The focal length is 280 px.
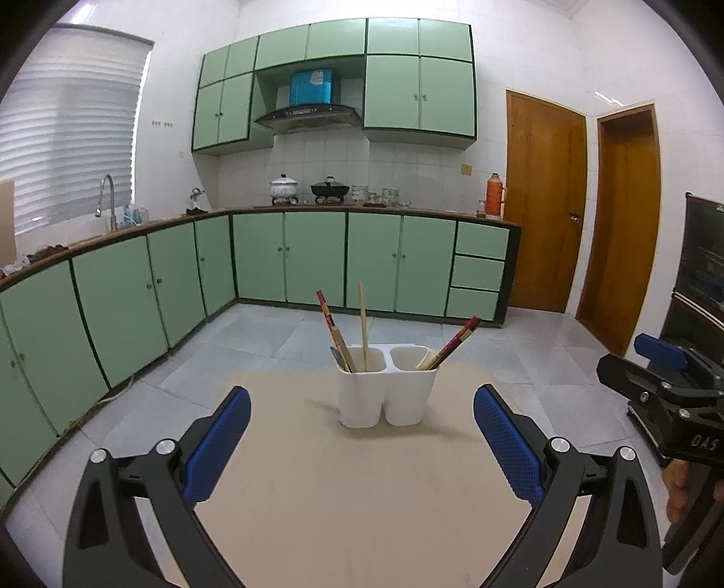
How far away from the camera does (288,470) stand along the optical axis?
338 mm

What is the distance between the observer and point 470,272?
1.78m

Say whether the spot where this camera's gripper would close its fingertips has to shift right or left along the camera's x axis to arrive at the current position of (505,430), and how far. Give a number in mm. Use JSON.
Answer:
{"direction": "right", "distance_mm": 53}

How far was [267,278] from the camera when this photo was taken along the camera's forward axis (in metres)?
2.06

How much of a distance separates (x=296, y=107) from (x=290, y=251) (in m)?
1.10

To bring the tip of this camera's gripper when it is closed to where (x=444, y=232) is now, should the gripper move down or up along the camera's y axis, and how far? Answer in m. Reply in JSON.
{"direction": "up", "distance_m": 0.527}

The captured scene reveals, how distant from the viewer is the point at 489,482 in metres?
0.32

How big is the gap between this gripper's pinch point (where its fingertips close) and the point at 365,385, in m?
0.27

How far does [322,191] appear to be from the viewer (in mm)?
1944

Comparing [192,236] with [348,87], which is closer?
[192,236]

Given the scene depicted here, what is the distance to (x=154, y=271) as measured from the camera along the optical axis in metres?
1.21

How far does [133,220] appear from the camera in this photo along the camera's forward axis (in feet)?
4.57

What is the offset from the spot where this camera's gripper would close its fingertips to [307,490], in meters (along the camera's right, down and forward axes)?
(-0.072, 0.212, 0.181)

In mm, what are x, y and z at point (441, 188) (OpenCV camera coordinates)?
(666, -994, 2092)

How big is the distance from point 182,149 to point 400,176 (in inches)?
75.63

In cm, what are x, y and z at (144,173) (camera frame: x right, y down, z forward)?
(-162.4, -100.6, 141.3)

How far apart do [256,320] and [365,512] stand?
181.7cm

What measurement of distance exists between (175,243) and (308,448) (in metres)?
1.55

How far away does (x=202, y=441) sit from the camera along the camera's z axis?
0.08 metres

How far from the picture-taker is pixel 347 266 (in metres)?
1.93

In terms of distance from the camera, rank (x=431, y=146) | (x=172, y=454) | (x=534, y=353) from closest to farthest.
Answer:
(x=172, y=454)
(x=534, y=353)
(x=431, y=146)

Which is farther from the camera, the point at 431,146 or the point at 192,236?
the point at 431,146

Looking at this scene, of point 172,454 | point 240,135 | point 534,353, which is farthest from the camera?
point 240,135

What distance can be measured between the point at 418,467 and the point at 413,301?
1.64 m

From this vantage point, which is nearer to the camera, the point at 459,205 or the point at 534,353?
the point at 534,353

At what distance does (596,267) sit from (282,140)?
3150 millimetres

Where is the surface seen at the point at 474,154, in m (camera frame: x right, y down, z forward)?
(0.945, -1.282, 1.926)
